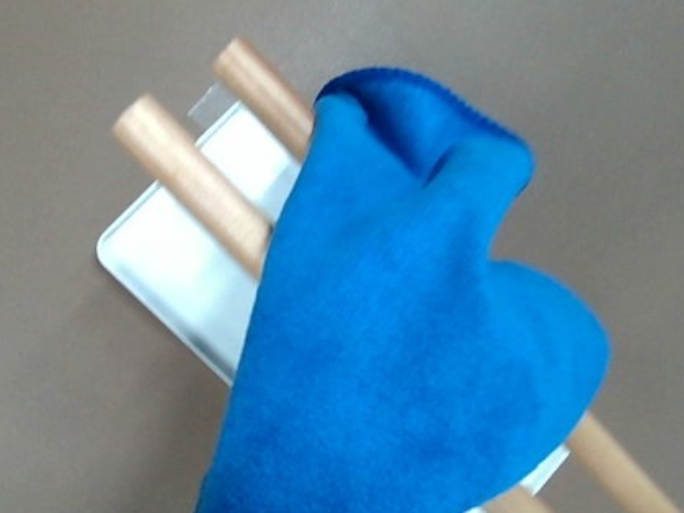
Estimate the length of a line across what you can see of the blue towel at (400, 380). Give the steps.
True size: about 8.0 cm
Opposite edges: (246, 337), (570, 429)
Apparent size = sqrt((570 - 246)^2 + (429 - 337)^2) = 337 px
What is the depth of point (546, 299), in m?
0.167
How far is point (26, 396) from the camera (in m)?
0.284
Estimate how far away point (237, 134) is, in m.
0.295
